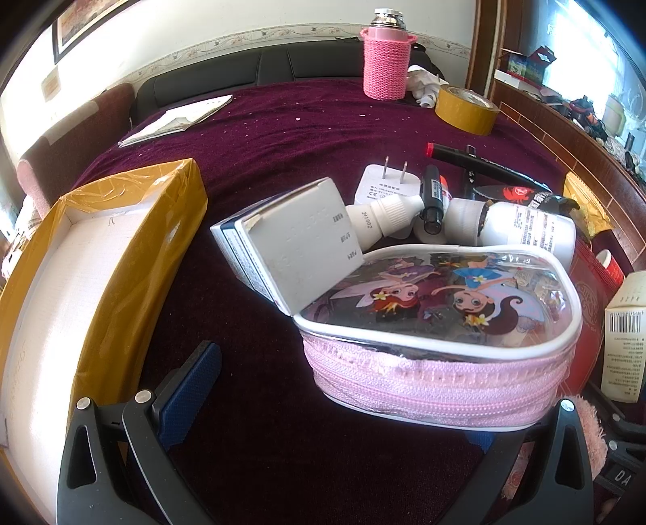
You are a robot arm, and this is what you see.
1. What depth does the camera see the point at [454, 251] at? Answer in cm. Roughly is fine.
The camera is 10 centimetres from the point at [454, 251].
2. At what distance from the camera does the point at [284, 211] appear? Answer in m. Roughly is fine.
It's about 0.07 metres away.
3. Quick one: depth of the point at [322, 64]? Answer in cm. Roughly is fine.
Its depth is about 95 centimetres.
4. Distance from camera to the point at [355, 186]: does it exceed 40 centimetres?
no
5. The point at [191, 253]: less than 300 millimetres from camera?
yes
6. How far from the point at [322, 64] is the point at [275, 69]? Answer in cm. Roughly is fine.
Straight line: 25 centimetres.
